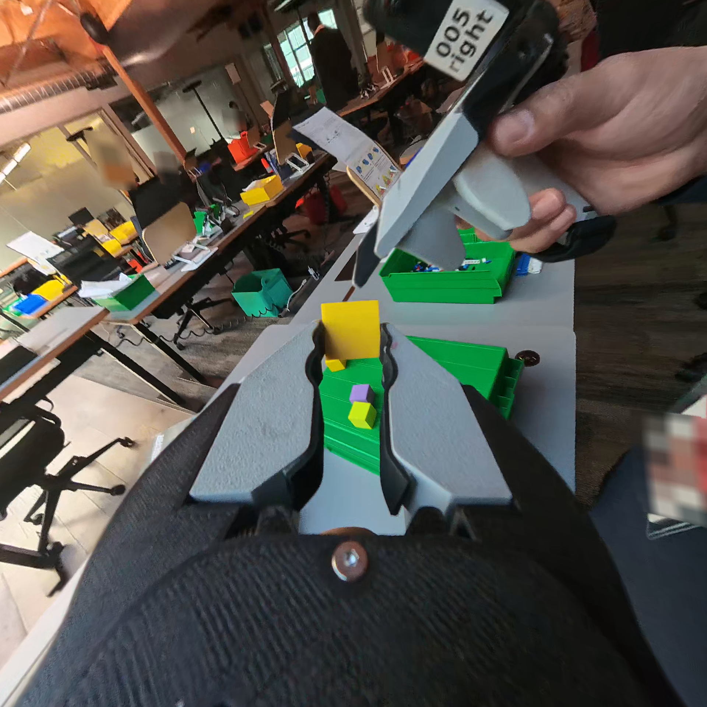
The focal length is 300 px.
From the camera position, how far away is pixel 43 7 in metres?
3.877

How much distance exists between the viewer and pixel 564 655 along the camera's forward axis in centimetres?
4.0

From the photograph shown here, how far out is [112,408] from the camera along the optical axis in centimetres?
248.7

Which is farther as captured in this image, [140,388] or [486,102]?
[140,388]

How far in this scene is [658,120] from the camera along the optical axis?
0.136 m

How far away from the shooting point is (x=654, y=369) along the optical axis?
112.2cm

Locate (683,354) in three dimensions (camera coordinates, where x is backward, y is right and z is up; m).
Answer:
(-1.113, 1.239, -0.005)

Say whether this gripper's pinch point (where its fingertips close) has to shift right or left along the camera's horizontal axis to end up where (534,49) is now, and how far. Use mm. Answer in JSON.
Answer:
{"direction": "right", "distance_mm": 69}

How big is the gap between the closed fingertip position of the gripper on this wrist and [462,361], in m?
0.300

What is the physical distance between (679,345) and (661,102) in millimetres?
1508

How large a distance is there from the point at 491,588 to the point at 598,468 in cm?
128.8

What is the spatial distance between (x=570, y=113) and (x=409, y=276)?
23.95 inches

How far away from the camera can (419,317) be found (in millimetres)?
754

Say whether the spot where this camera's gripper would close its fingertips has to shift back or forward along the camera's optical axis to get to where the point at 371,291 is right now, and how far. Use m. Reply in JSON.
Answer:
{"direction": "forward", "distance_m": 0.769}

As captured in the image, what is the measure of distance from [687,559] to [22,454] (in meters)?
2.391

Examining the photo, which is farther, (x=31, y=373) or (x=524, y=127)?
(x=31, y=373)

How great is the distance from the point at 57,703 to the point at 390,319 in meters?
0.777

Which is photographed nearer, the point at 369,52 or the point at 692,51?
the point at 692,51

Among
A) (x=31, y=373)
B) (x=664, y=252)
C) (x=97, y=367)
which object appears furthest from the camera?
(x=97, y=367)

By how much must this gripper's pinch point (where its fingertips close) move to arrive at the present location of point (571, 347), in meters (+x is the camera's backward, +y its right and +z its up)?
(-0.318, 0.346, -0.005)

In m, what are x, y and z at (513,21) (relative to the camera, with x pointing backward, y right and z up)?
(-0.149, 0.080, 0.166)

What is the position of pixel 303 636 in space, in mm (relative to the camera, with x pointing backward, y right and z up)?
(-42, -7, -40)

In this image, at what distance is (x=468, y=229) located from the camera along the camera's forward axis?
789 mm

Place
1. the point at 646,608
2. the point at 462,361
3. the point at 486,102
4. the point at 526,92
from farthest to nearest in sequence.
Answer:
the point at 462,361 > the point at 646,608 > the point at 526,92 > the point at 486,102

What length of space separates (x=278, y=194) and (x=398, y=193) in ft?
8.265

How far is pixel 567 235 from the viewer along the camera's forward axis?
0.591 feet

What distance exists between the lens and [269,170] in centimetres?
390.3
